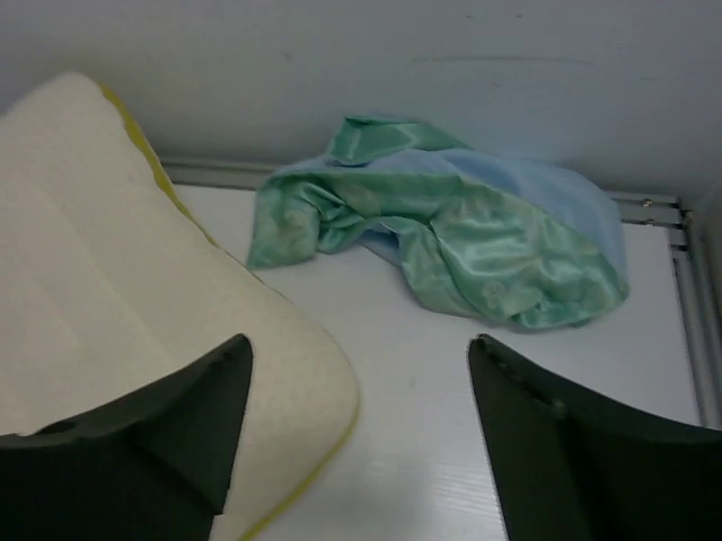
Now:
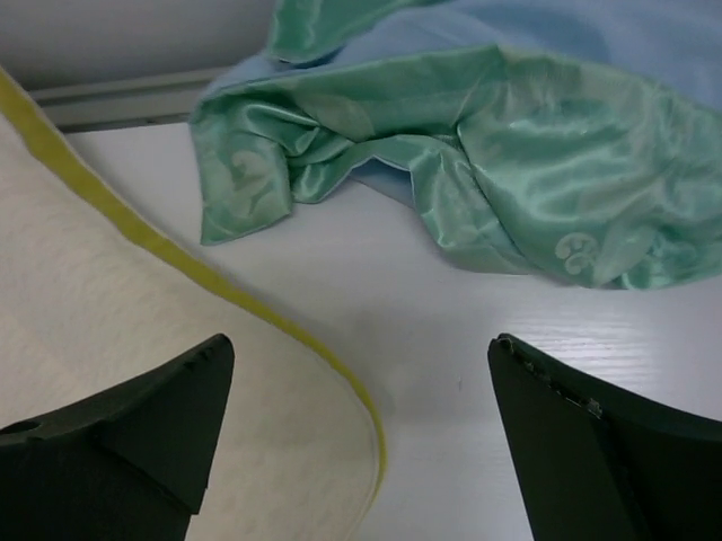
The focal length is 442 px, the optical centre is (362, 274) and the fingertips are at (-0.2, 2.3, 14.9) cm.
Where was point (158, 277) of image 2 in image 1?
[224, 274]
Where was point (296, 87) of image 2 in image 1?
[339, 177]
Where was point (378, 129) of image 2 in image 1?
[383, 210]
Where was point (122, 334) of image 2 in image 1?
[193, 306]
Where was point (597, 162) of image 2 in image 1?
[507, 245]
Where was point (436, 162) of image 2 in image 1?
[416, 235]
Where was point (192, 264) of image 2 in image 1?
[245, 272]
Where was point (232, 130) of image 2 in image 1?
[289, 197]
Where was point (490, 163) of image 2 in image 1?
[447, 239]
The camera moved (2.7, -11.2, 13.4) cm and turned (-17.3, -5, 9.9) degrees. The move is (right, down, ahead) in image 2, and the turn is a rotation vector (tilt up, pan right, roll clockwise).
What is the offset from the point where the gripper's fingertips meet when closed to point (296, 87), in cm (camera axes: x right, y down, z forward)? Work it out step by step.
In image 1: (339, 177)
Lens distortion: small
With the camera's turn undone = (339, 177) rotated by (17.3, 5, -9.9) degrees = (346, 26)
Parallax in y = 26 - 87 = -61 px
Pixels from centre = 26 - 274 = -248 px
Depth = (focal length * move down - pixels from centre * move ahead) / parallax = (442 * (-11.2) - (-248) * 13.4) / (-61) = (-4950.4 - (-3323.2)) / (-61) = -1627.2 / (-61) = 26.7 cm
Right of the camera ~ -4.1 cm
Down from the camera ~ -11.4 cm
From the fingertips = (right, down, depth) - fingertips = (-4.1, -11.4, 26.7) - (-0.2, 2.3, 14.9) = (-3.9, -13.7, 11.8) cm
Between the fingers? no
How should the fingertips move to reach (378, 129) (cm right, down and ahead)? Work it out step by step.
In image 1: (383, 210)
Lens distortion: small
With the camera's turn undone = (383, 210) rotated by (17.3, 5, -9.9) degrees = (401, 56)
Parallax in y = 56 - 129 = -73 px
Pixels from centre = 56 - 274 = -218 px
Depth = (focal length * move down - pixels from centre * move ahead) / parallax = (442 * (-11.2) - (-218) * 13.4) / (-73) = (-4950.4 - (-2921.2)) / (-73) = -2029.2 / (-73) = 27.8 cm
Right of the camera = (x - centre x) * depth / focal length = (378 - 362) * 27.8 / 442 = 1.0 cm
Down from the camera = (y - centre y) * depth / focal length = (129 - 274) * 27.8 / 442 = -9.1 cm
From the fingertips = (right, down, depth) - fingertips = (1.0, -9.1, 27.8) - (-0.2, 2.3, 14.9) = (1.2, -11.4, 12.9) cm
Between the fingers? no
